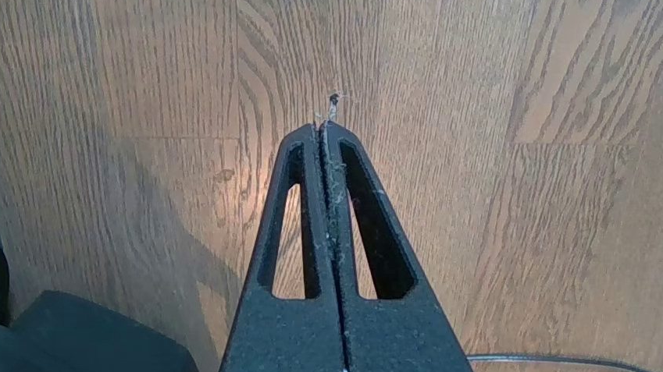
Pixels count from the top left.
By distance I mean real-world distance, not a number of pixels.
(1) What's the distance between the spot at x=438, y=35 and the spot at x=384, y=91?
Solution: 66 mm
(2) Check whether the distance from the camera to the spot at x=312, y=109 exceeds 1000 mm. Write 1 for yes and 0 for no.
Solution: 0
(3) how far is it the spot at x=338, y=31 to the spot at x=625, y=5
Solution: 241 mm
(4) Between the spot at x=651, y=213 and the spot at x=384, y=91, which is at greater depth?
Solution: The spot at x=651, y=213
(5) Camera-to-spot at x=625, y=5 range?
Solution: 442 mm
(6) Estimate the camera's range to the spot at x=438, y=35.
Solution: 439 mm
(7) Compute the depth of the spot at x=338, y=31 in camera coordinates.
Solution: 431 mm
